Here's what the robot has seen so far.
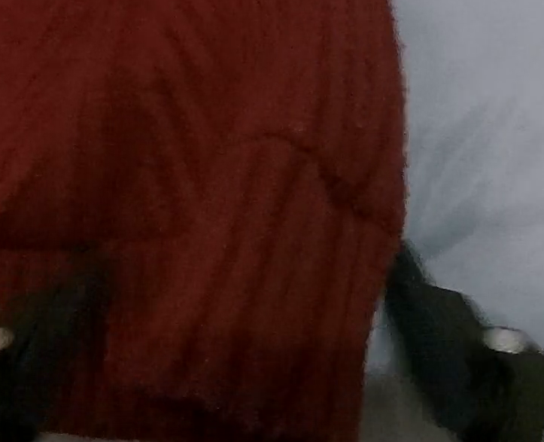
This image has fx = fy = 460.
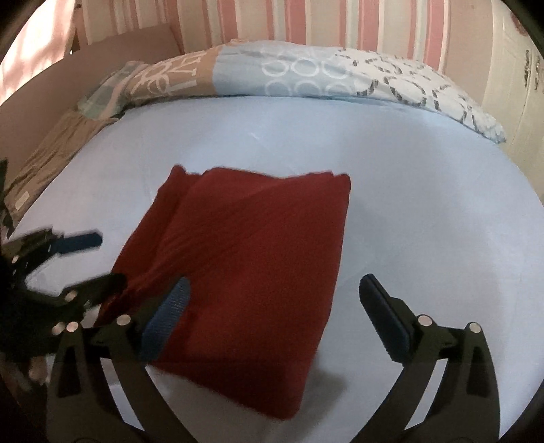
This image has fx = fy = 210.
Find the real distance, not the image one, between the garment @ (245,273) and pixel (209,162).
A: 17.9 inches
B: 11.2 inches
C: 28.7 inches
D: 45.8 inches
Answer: B
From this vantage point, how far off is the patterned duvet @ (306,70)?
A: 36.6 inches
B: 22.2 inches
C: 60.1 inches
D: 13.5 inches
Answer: B
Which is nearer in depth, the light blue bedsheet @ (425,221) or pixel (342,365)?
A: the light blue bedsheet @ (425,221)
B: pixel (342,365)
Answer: B
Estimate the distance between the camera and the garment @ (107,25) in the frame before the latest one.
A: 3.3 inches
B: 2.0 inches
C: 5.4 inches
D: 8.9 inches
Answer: C
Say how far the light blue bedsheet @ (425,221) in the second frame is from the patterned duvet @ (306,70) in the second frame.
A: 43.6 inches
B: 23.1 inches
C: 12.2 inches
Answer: B
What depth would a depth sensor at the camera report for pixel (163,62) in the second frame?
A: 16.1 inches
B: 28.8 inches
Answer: B
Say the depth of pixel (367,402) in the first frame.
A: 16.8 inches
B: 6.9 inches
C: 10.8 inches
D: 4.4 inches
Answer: D
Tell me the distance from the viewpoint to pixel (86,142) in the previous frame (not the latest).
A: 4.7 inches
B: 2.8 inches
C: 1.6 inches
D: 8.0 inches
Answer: A
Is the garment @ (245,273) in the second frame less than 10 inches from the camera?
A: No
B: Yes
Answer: B
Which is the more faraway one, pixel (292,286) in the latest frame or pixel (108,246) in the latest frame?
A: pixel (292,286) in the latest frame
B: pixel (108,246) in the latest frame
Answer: B
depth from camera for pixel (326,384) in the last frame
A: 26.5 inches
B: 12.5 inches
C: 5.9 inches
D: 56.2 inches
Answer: C
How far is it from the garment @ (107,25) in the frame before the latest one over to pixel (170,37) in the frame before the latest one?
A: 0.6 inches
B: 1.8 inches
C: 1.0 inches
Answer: C
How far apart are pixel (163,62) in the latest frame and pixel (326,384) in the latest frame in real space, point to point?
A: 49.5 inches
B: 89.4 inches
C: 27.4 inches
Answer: A
